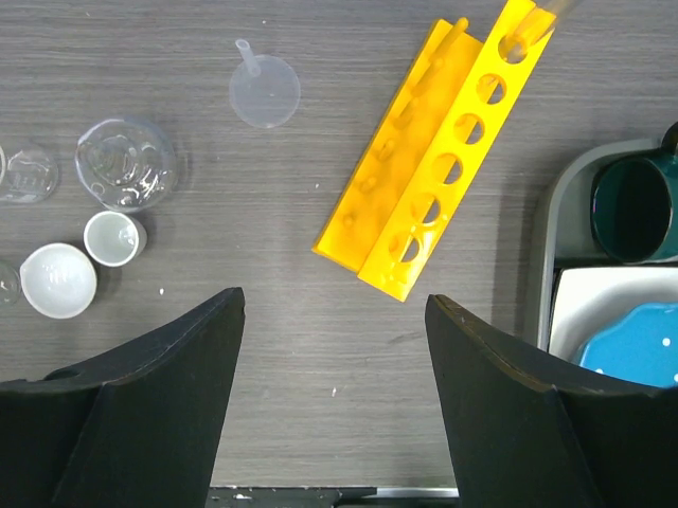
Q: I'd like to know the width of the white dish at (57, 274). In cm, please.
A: around 6.4 cm
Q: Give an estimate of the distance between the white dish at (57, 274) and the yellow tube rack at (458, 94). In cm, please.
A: around 36.3 cm
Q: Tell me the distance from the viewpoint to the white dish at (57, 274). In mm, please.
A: around 361 mm
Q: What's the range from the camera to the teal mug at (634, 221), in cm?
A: around 35.7 cm
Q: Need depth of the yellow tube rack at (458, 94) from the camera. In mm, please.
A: around 289 mm
